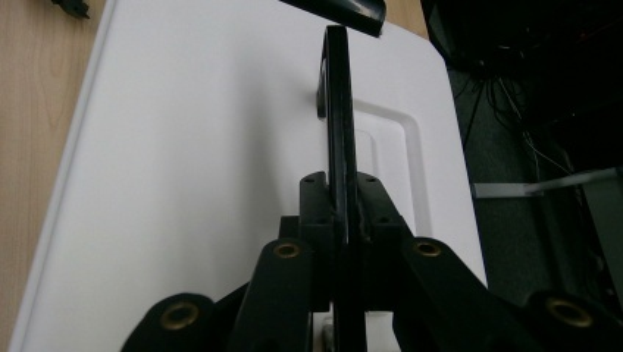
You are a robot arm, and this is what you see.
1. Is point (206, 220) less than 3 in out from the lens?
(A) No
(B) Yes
(A)
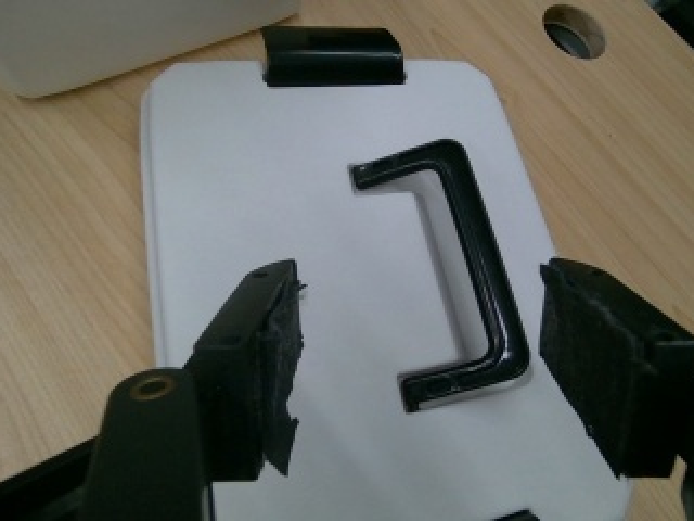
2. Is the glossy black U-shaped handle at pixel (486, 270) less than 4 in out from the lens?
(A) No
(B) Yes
(A)
